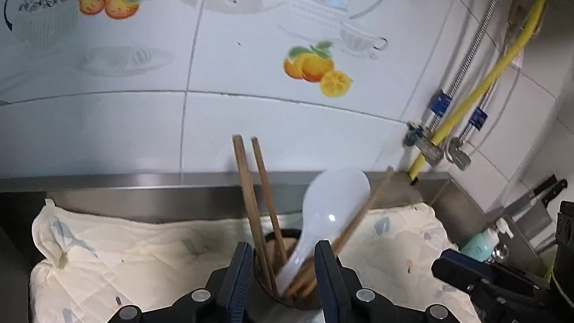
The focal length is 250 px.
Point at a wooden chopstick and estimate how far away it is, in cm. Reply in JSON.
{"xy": [254, 140], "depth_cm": 26.3}
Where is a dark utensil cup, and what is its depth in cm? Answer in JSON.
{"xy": [267, 317], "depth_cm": 24.0}
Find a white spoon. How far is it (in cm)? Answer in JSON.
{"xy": [333, 198], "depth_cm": 27.4}
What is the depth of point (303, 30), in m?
0.231
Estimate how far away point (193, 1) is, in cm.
17.3
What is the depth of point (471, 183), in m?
0.523
